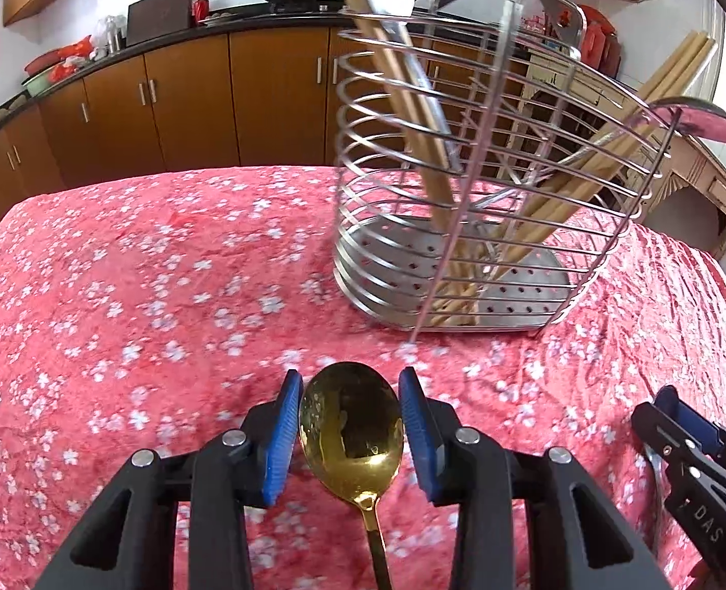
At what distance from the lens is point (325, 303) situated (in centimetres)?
15.3

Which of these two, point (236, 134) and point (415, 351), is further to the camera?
point (236, 134)

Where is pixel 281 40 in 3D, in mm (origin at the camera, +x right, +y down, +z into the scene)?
(-279, -904, 813)

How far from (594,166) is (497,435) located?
4.75 inches

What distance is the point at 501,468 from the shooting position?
2.38 inches

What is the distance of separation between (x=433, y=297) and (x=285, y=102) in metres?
1.207

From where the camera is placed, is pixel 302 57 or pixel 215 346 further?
pixel 302 57

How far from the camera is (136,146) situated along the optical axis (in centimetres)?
103.6

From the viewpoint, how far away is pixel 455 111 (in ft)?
3.517

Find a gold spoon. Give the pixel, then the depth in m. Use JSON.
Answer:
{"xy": [351, 426], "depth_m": 0.100}

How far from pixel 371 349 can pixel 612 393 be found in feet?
0.471

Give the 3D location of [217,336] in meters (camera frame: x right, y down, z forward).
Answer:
(-0.067, 0.019, 0.134)

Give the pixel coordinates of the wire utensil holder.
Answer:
(353, 253)

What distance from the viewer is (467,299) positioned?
0.130 metres

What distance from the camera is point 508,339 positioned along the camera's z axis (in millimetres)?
149

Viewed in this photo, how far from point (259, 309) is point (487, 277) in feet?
0.347

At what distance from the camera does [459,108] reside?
3.483 feet

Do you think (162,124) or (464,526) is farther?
(162,124)

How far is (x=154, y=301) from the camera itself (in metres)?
0.142
